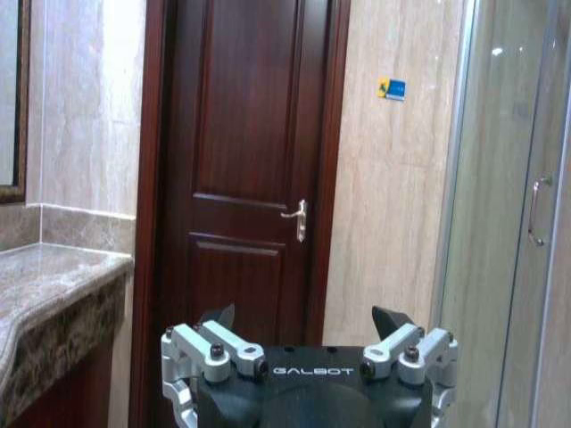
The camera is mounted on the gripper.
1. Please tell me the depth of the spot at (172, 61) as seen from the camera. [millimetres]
1244 millimetres
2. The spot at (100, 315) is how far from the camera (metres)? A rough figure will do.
0.99 metres
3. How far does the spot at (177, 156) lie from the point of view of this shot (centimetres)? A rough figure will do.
128 centimetres
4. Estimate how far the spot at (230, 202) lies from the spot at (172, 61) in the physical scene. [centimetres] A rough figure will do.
52 centimetres
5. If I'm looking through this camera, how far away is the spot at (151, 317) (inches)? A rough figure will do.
48 inches
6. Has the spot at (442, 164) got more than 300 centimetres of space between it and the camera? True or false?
false
